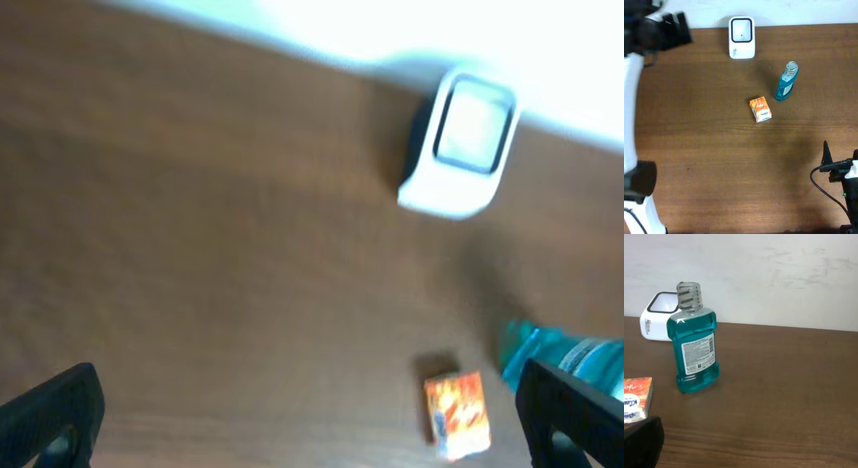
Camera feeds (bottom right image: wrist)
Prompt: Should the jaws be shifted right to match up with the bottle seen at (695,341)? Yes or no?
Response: No.

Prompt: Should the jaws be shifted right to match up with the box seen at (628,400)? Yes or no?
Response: No.

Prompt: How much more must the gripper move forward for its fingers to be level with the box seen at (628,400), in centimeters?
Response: Approximately 16.1 centimeters.

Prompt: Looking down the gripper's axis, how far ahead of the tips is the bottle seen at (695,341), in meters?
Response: 0.223 meters or so.

